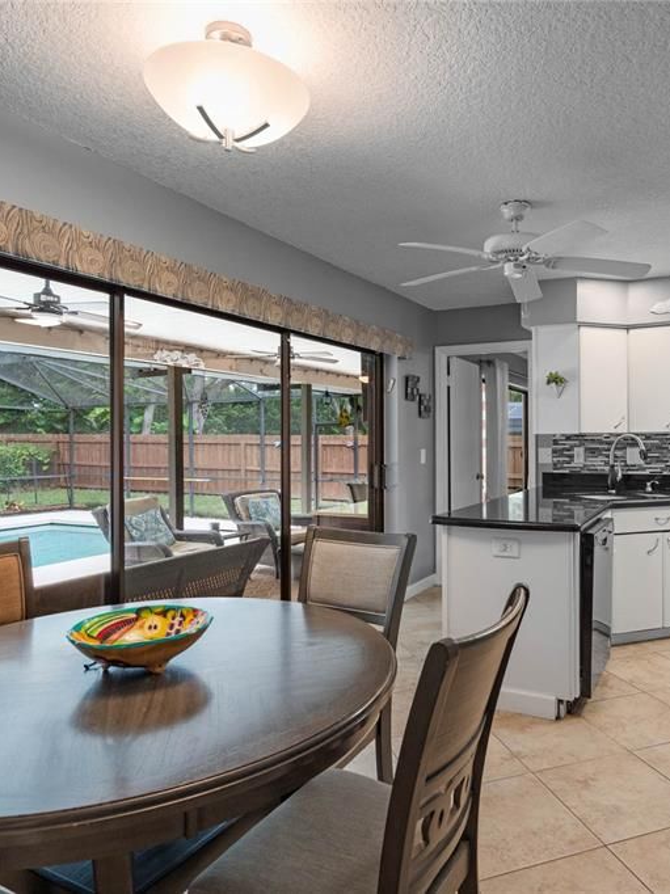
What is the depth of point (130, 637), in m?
1.468
